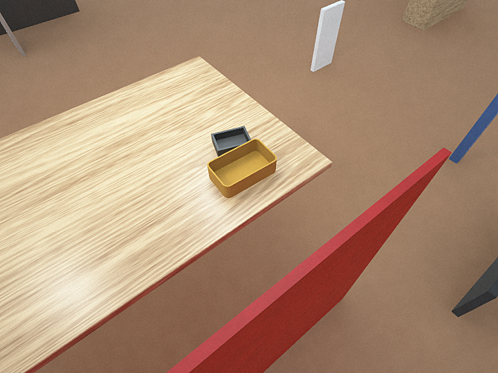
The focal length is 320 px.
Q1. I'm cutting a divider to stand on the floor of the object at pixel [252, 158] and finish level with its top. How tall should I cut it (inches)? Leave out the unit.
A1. 2.1

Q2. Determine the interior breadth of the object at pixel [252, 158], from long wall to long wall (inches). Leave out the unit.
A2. 4.2

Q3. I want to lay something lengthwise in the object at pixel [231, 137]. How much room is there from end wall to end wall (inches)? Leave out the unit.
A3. 4.1

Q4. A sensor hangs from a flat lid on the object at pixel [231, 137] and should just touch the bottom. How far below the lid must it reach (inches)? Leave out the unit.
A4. 1.1

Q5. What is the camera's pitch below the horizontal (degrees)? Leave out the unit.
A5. 53

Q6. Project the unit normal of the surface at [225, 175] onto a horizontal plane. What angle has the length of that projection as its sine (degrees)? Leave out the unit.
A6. 0

